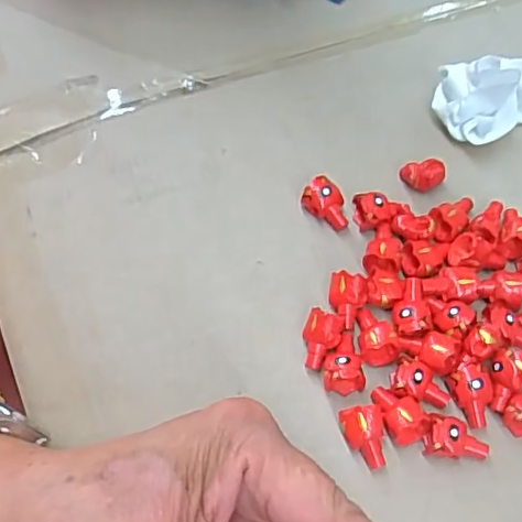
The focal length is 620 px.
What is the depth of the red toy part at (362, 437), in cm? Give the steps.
Endpoints: (365, 404), (372, 470)
Physical size ≈ 2.6 cm
Size in the image = √((372 − 365)² + (470 − 404)²) = 66 px
Distance = focal length × physical size ÷ size in the image = 620 × 2.6 ÷ 66 = 24.4 cm
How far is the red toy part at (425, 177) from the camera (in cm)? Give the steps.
Endpoints: (399, 175), (445, 175)
Physical size ≈ 2.3 cm
Size in the image = 445 − 399 = 46 px
Distance = focal length × physical size ÷ size in the image = 620 × 2.3 ÷ 46 = 31.0 cm
